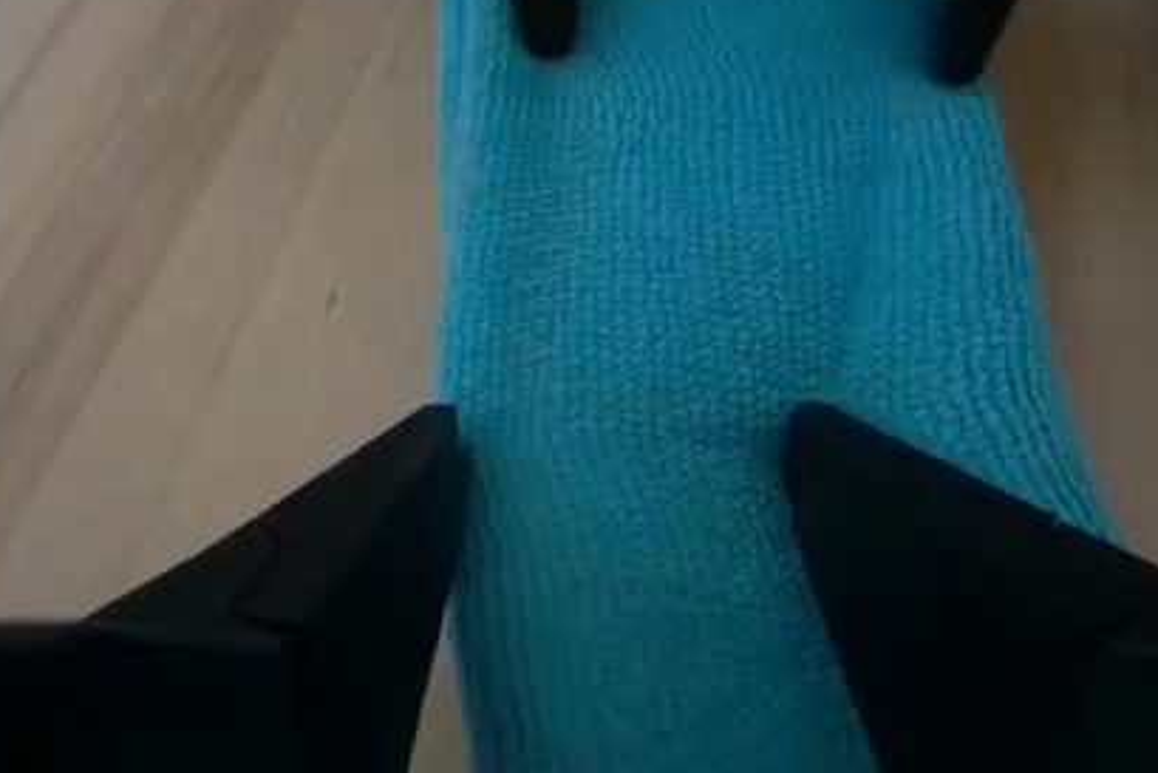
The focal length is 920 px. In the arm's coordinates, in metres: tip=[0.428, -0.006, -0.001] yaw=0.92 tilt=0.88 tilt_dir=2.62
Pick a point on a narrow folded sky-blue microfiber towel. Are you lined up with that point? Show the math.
Narrow folded sky-blue microfiber towel: pixel (737, 318)
Where the gripper would land if it went straight down: (644, 457)
Offset right in the image ≈ 0.012 m
Offset up in the image ≈ 0.017 m
Image right, in the arm's axes = (cos(yaw), sin(yaw)) = (cos(0.92), sin(0.92)) = (0.606, 0.796)
Image up, in the arm's axes = (-sin(yaw), cos(yaw)) = (-0.796, 0.606)
Move = offset right × image right + offset up × image up = 0.012 × (0.606, 0.796) + 0.017 × (-0.796, 0.606) = (-0.006, 0.020) m
Goal = tip + move = (0.428, -0.006) + (-0.006, 0.020) = (0.422, 0.014) m
Distance to move = √((-0.006)² + 0.020²) = 0.021 m
Lined up (within 0.02 m)? 0.021 ≥ 0.02, so no
